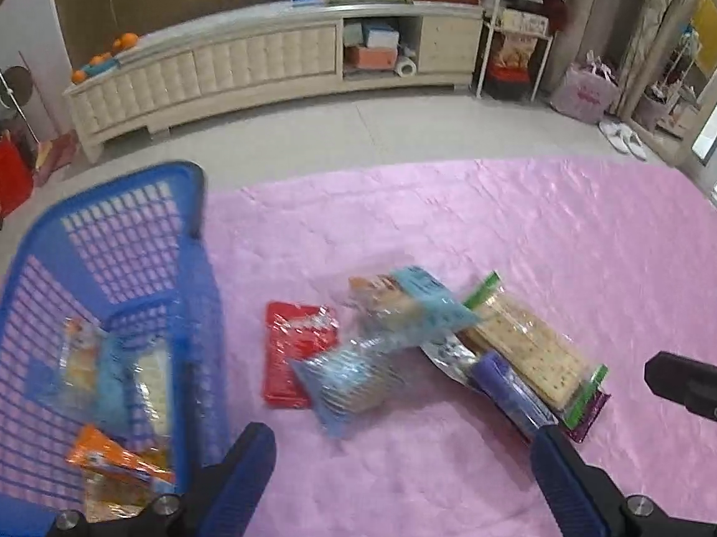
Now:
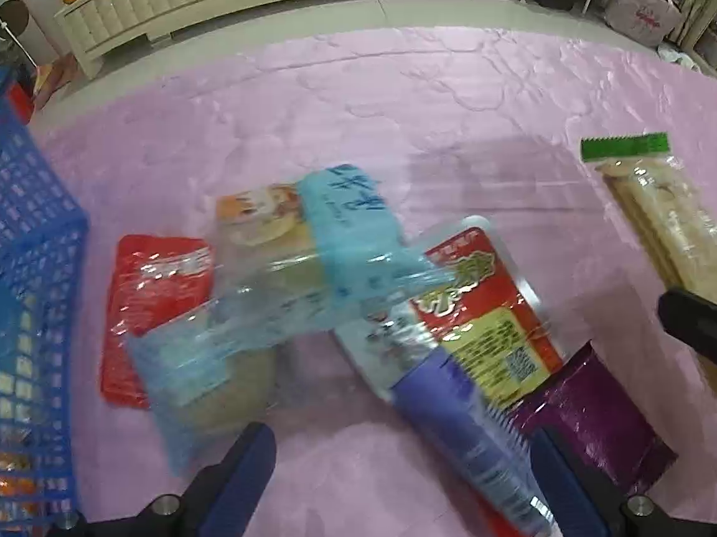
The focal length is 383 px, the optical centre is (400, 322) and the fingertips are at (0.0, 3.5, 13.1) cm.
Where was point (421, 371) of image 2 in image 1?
[480, 363]
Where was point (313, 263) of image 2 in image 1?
[416, 308]
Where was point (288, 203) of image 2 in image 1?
[392, 284]
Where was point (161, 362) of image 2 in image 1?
[324, 371]
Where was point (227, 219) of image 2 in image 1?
[361, 288]
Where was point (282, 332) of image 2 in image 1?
[399, 347]
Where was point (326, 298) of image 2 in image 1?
[424, 326]
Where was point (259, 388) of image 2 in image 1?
[384, 381]
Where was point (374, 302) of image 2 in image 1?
[444, 329]
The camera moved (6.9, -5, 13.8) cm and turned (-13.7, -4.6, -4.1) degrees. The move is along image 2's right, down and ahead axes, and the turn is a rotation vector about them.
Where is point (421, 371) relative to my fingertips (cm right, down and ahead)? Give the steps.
Match in image 1: (480, 363)
Lens distortion: small
Corrected for the turn = (480, 363) rotated by (13.7, 4.6, 4.1) degrees = (513, 278)
Parallax in y = 278 - 371 = -93 px
Pixels from centre = 278 - 322 = -44 px
Depth = (focal length * move down - pixels from centre * move ahead) / parallax = (383 * (-5) - (-44) * 13.8) / (-93) = (-1915 - (-607.2)) / (-93) = -1307.8 / (-93) = 14.1 cm
Right of the camera = (x - centre x) * depth / focal length = (421 - 400) * 14.1 / 383 = 0.8 cm
Down from the camera = (y - centre y) * depth / focal length = (371 - 322) * 14.1 / 383 = 1.8 cm
Offset = (right, down, depth) - fingertips = (0.8, 1.8, 14.1) - (0.0, 3.5, 13.1) = (0.8, -1.7, 1.0) cm
Between the fingers? maybe
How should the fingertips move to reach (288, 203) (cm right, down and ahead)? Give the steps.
Match in image 1: (392, 284)
Lens distortion: small
Corrected for the turn = (392, 284) rotated by (13.7, 4.6, 4.1) degrees = (430, 188)
Parallax in x = 430 - 288 = 142 px
Pixels from centre = 430 - 400 = 30 px
Depth = (focal length * move right - pixels from centre * move ahead) / parallax = (383 * 6.9 - 30 * 13.8) / 142 = (2642.7 - 414) / 142 = 2228.7 / 142 = 15.7 cm
Right of the camera ~ -4.9 cm
Down from the camera ~ -5.2 cm
Offset = (right, down, depth) - fingertips = (-4.9, -5.2, 15.7) - (0.0, 3.5, 13.1) = (-4.9, -8.7, 2.6) cm
Between the fingers? no
